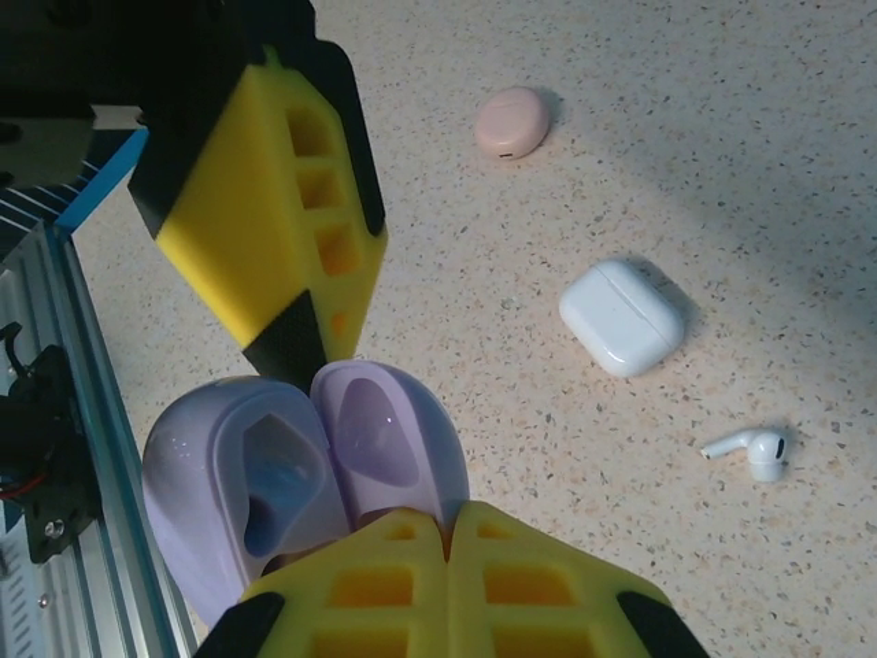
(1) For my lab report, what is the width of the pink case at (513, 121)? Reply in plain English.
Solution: The span of the pink case at (513, 121) from edge to edge is 48 millimeters.
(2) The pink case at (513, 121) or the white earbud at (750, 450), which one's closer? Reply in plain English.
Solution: Of the white earbud at (750, 450) and the pink case at (513, 121), the lower depth value goes to the white earbud.
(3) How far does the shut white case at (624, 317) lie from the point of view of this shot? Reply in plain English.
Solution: The camera depth at the shut white case at (624, 317) is 260 millimeters.
